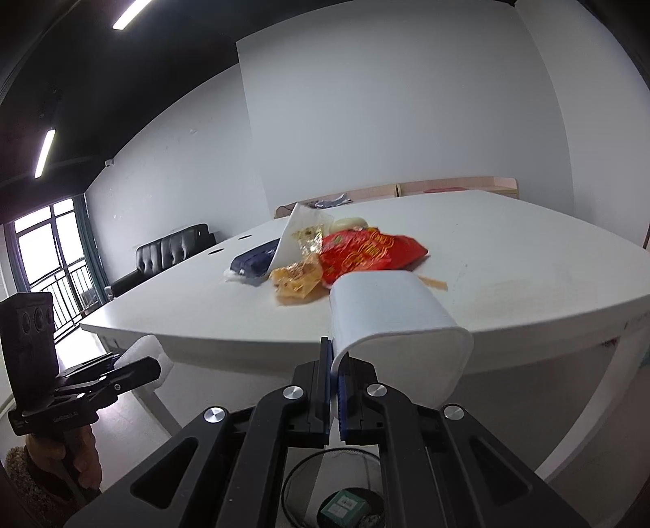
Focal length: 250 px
<question>distance camera point (x=354, y=115)
No need to be exact.</question>
<answer>5ft</answer>
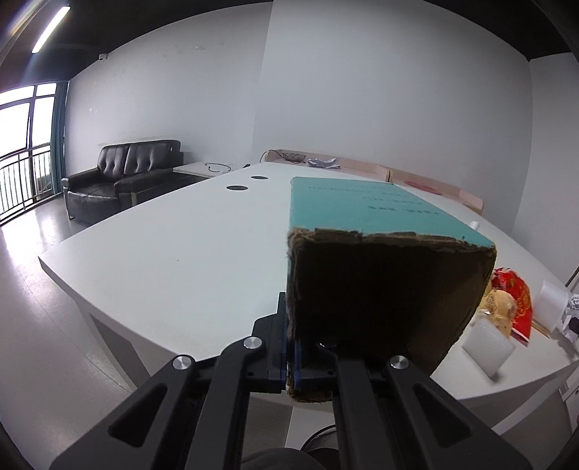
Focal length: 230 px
<question>distance camera point (x=175, y=68)
No need to be exact.</question>
<answer>6ft</answer>
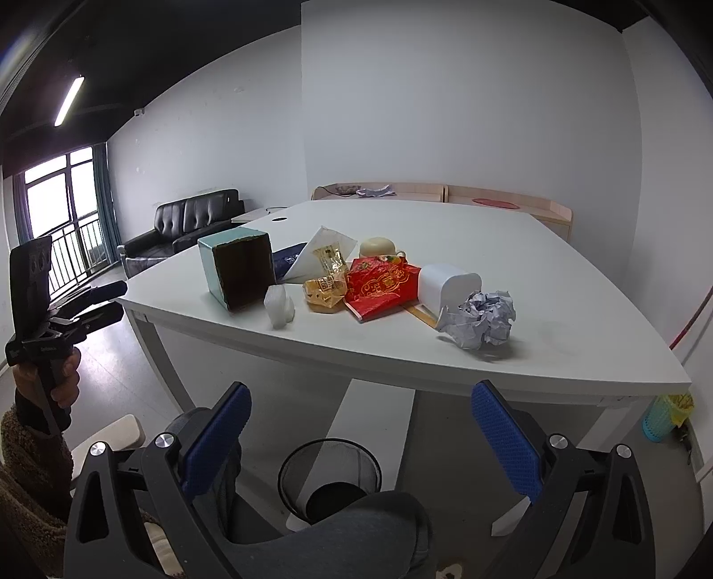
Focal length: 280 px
<question>distance camera point (x=209, y=137)
No need to be exact.</question>
<answer>7ft</answer>
